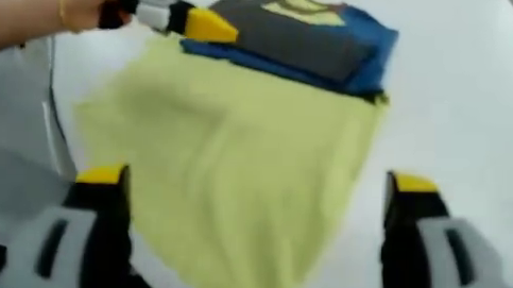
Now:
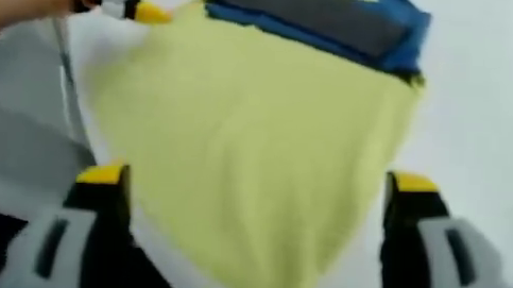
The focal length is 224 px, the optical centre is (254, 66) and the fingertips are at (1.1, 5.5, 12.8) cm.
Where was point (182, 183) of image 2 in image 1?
[167, 205]
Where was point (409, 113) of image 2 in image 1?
[373, 132]
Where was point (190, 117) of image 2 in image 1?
[171, 147]
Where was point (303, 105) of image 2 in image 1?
[272, 133]
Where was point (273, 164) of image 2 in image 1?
[247, 187]
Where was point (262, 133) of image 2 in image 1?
[237, 159]
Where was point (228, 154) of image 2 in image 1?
[207, 178]
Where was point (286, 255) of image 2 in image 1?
[266, 269]
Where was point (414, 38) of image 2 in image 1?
[379, 58]
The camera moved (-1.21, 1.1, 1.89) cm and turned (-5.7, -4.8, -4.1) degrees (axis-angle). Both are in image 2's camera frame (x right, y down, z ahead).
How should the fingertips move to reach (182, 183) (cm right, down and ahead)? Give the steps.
In image 1: (167, 205)
Lens distortion: too large to triangulate
Depth: about 15.3 cm
Right of the camera: about -5.7 cm
Down from the camera: about 9.2 cm
Offset = (right, down, depth) - fingertips = (-5.7, 9.2, 15.3) - (1.1, 5.5, 12.8) = (-6.8, 3.7, 2.5) cm
Between the fingers? no
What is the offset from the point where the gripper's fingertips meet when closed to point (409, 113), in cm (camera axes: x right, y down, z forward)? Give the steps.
In image 1: (373, 132)
Lens distortion: too large to triangulate
Depth: about 16.0 cm
Right of the camera: about 13.7 cm
Down from the camera: about 4.1 cm
Offset = (right, down, depth) - fingertips = (13.7, 4.1, 16.0) - (1.1, 5.5, 12.8) = (12.6, -1.4, 3.2) cm
Between the fingers? no
